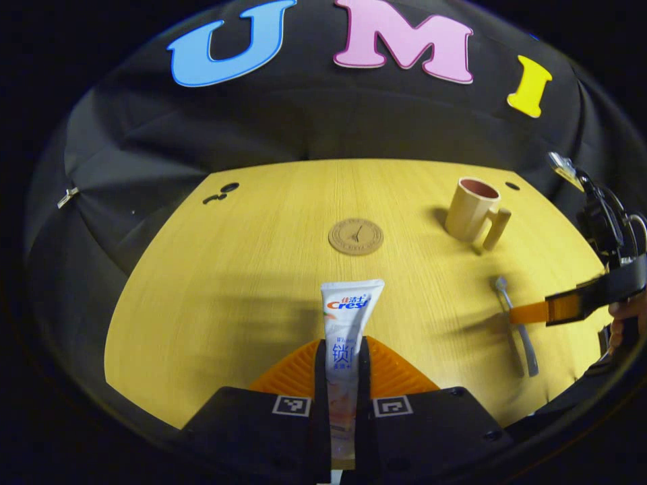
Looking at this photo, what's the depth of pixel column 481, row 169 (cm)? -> Depth: 55.1 cm.
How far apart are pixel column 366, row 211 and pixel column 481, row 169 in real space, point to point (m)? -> Straight line: 0.517 m.
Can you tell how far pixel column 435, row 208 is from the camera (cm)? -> Around 40.6 cm.
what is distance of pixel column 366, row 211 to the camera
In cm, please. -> About 41.2 cm.
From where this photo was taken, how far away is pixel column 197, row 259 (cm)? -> I'd estimate 34.7 cm.
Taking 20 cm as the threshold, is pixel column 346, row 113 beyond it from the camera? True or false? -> True
